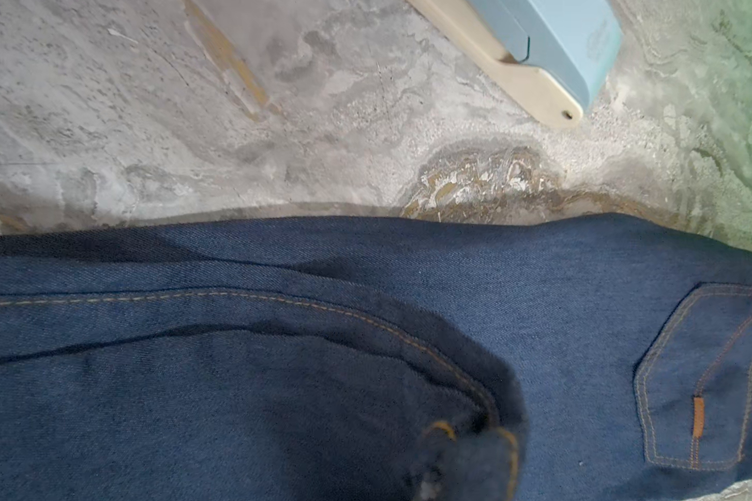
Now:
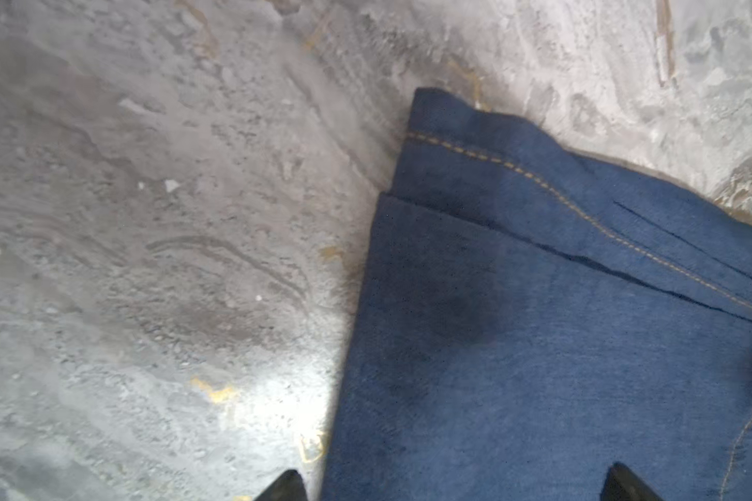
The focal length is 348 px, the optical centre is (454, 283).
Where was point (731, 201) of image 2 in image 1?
[433, 201]
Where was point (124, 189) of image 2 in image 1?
out of view
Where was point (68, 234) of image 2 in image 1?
out of view
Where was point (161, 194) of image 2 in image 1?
out of view
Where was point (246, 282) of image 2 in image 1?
out of view
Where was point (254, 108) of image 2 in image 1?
out of view
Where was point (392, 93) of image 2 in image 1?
out of view
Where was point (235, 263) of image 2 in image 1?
out of view
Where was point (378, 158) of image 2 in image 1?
out of view
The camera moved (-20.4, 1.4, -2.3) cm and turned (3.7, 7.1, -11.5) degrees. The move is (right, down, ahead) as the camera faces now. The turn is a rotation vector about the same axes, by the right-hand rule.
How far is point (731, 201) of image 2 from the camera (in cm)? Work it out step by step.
Same point in image 1: (433, 201)
Lens distortion: small
With the camera's turn undone = (433, 201) rotated by (-3.7, -7.1, 11.5) degrees = (405, 217)
Parallax in x = 405 − 731 = -326 px
Pixels from centre = 405 − 454 = -49 px
Depth = (focal length × move right − pixels from centre × move ahead) ÷ parallax = (348 × (-20.4) − (-49) × (-2.3)) ÷ (-326) = (-7099.2 − 112.7) ÷ (-326) = -7211.9 ÷ (-326) = 22.1 cm
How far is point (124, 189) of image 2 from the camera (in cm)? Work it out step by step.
Same point in image 1: out of view, so can't triangulate
Estimated depth ≈ 10.4 cm
